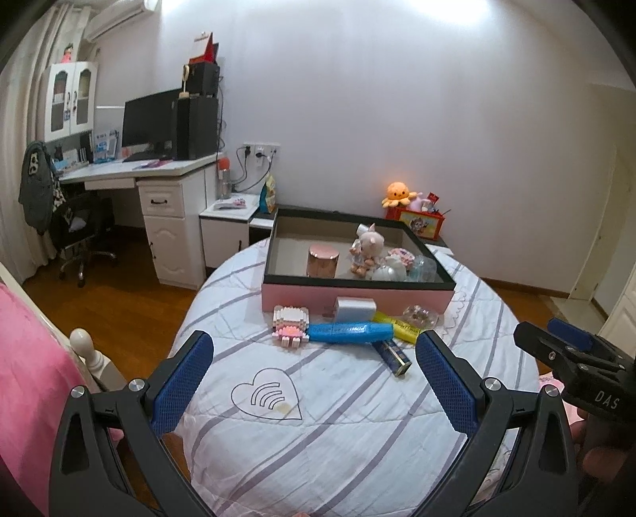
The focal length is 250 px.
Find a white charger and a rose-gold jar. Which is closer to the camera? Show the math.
White charger: pixel (354, 308), depth ≈ 29.1 cm
Rose-gold jar: pixel (322, 261), depth ≈ 34.5 cm
Compare the depths: 29.1 < 34.5
Answer: white charger
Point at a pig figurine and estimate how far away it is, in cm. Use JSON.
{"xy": [367, 249], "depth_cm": 36.5}
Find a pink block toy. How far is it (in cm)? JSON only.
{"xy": [291, 323], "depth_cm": 27.6}
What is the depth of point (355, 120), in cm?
126.5
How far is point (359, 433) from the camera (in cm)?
18.3
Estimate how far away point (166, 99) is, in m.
1.081
